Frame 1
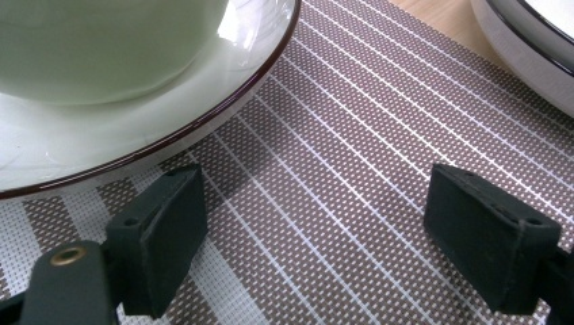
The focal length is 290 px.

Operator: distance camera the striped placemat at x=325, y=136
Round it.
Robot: 12 cm
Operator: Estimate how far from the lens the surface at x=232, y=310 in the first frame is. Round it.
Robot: 9 cm
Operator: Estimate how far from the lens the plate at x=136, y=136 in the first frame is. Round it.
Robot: 12 cm
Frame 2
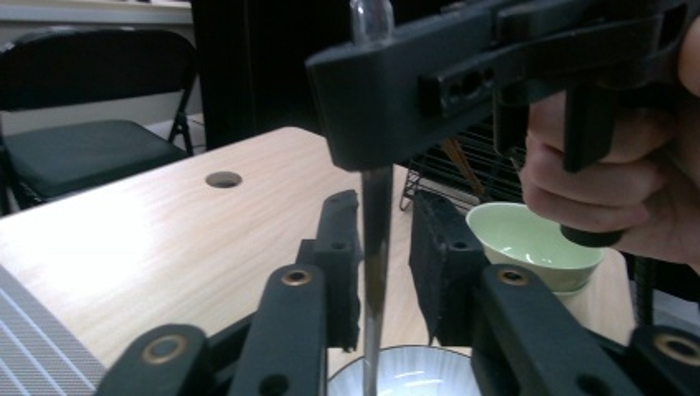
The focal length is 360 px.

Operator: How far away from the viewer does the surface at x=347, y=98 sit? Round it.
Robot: 7 cm
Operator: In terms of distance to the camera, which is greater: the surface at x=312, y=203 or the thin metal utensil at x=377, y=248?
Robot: the surface at x=312, y=203
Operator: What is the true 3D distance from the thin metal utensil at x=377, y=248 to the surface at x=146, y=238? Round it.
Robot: 37 cm
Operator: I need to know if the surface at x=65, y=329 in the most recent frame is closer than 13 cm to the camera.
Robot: no
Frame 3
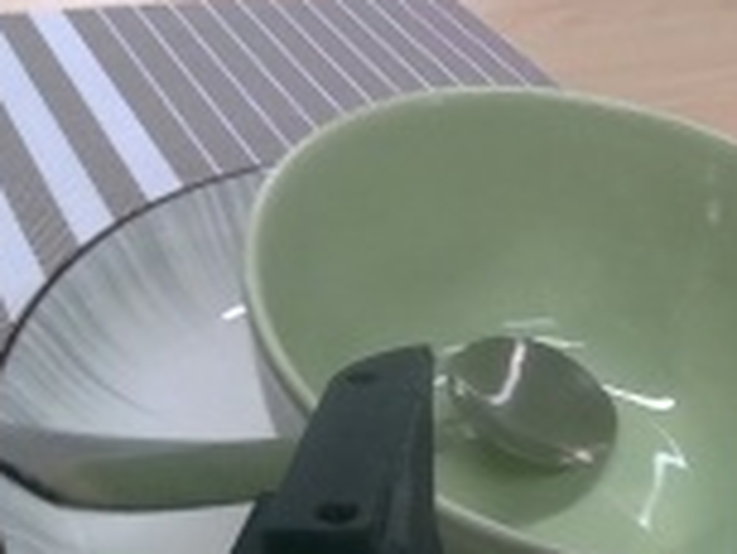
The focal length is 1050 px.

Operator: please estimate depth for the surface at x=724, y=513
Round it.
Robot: 20 cm
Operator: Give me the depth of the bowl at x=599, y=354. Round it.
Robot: 23 cm
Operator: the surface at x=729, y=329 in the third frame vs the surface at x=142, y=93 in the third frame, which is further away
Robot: the surface at x=142, y=93 in the third frame
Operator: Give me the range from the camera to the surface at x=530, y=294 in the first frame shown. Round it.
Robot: 6 cm
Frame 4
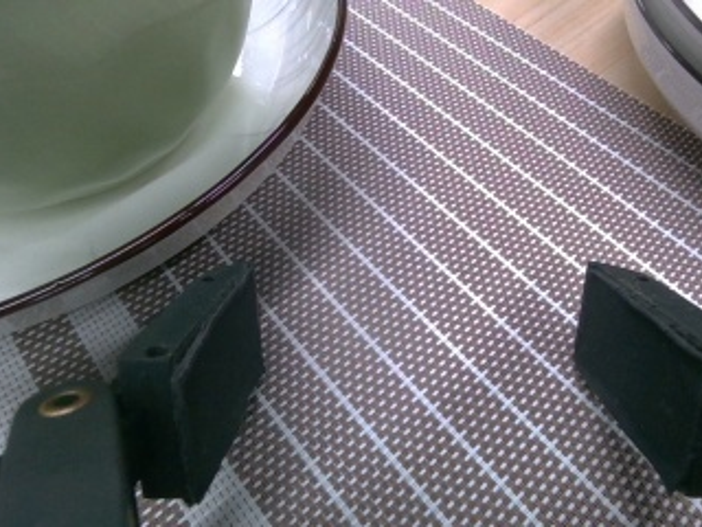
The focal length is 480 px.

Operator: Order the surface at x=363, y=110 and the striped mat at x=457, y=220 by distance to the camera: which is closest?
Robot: the striped mat at x=457, y=220
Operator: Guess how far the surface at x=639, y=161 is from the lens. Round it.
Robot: 13 cm
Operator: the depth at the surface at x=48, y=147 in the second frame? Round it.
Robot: 94 cm
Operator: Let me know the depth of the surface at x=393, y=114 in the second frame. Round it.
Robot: 7 cm
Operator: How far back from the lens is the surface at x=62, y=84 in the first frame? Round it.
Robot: 9 cm
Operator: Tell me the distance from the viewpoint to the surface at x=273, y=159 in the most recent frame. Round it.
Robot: 10 cm
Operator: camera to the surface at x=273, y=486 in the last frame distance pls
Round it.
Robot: 9 cm
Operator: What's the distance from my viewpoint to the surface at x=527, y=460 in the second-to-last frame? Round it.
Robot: 21 cm
